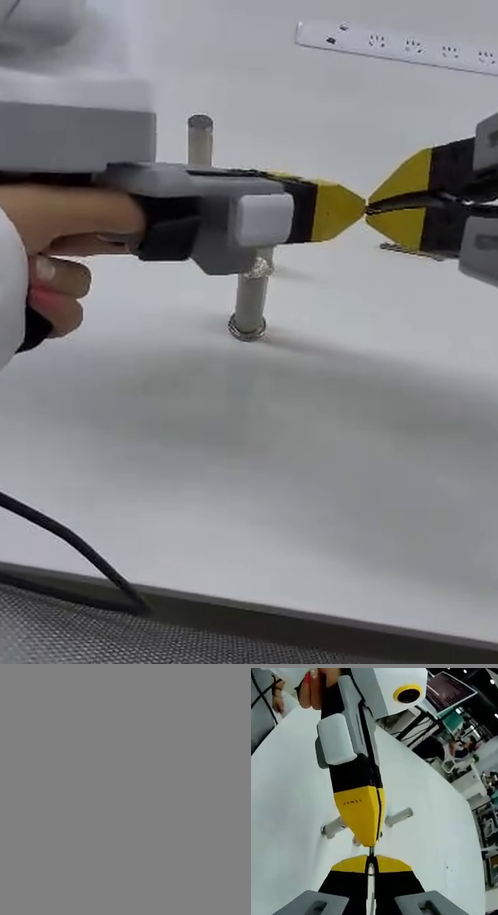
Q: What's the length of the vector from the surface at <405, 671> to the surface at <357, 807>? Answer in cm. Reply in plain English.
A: The distance of the surface at <405, 671> from the surface at <357, 807> is about 11.4 cm.
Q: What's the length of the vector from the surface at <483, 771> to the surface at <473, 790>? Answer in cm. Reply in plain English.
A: The distance of the surface at <483, 771> from the surface at <473, 790> is about 233.1 cm.
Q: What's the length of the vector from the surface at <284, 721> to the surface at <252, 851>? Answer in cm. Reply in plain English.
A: The distance of the surface at <284, 721> from the surface at <252, 851> is about 28.7 cm.
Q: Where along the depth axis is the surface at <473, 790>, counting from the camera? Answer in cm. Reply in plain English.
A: The surface at <473, 790> lies at roughly 313.7 cm from the camera.
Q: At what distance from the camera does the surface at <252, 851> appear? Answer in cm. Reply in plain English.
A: The depth of the surface at <252, 851> is 14.1 cm.
